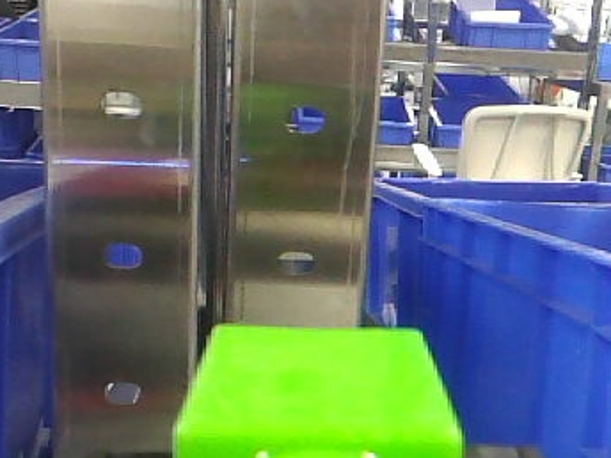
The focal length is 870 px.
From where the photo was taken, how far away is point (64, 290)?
275 millimetres

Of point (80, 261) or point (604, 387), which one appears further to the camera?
point (604, 387)

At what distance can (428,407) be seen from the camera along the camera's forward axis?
0.093 meters

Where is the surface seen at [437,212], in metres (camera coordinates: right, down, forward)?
(0.088, -0.011, 0.581)

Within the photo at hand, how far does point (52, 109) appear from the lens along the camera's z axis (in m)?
0.264

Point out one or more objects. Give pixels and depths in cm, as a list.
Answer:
- green block (318, 405): 9.3 cm

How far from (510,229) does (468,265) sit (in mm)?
88

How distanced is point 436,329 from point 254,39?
360 mm

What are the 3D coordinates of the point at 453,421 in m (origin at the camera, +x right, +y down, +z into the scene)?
(0.015, 0.020, 0.090)

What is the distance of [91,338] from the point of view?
279 mm

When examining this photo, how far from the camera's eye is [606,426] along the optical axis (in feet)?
1.097

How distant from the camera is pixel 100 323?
278 mm

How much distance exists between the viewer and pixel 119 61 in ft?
0.856

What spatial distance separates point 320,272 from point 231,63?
0.237 ft

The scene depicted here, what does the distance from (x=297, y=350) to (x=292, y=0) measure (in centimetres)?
17.9

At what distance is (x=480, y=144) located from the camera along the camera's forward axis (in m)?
2.706

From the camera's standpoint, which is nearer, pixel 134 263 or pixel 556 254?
pixel 134 263

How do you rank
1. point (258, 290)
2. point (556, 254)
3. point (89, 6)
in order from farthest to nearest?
point (556, 254)
point (258, 290)
point (89, 6)
